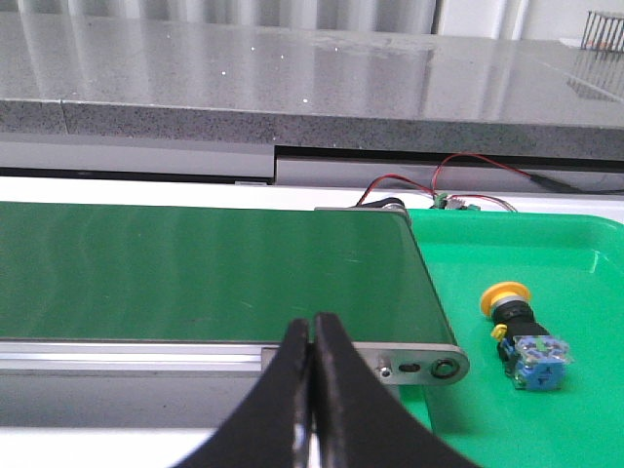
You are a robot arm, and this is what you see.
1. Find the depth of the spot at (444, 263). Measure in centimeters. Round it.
43 centimeters
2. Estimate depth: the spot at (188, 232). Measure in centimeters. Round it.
34 centimeters
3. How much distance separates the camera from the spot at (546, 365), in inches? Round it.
12 inches
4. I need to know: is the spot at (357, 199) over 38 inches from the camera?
Nope
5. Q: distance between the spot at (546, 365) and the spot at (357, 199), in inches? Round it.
10 inches
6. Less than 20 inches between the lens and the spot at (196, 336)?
Yep
